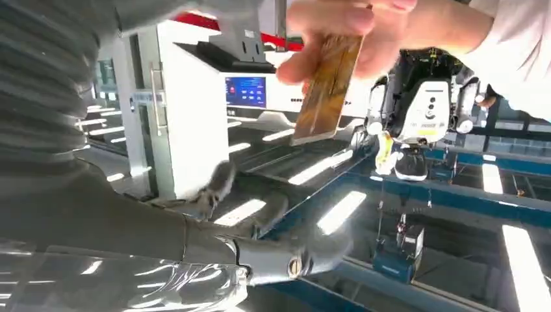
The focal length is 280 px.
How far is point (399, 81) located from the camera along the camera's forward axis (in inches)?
60.59

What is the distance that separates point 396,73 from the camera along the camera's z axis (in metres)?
1.532
